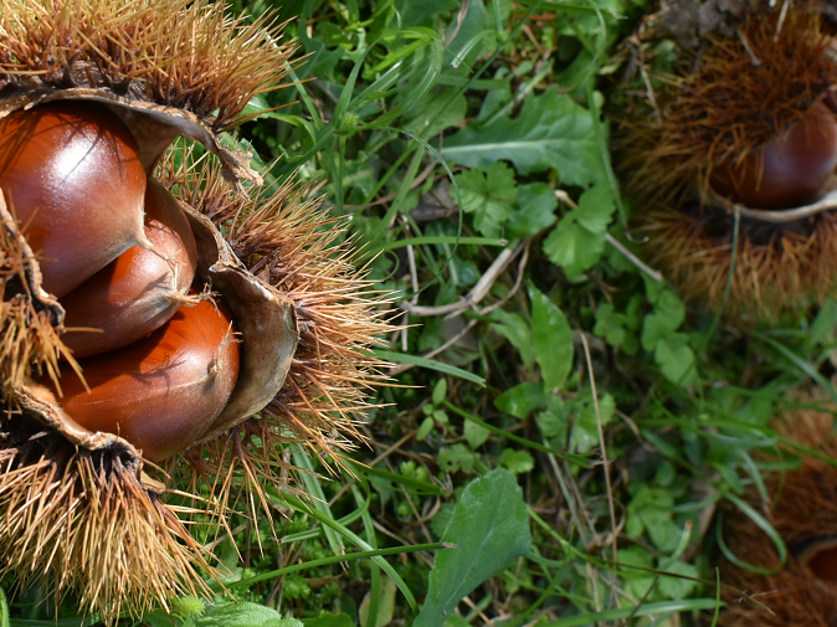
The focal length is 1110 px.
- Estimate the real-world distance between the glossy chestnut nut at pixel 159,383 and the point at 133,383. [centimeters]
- Around 0.4 centimeters.
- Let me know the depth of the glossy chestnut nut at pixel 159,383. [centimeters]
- Around 17.0 centimeters.
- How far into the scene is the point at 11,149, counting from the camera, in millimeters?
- Around 163 millimeters.
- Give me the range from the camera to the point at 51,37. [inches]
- Around 6.5 inches.
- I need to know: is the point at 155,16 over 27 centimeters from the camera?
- No.
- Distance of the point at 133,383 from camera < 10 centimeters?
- No.
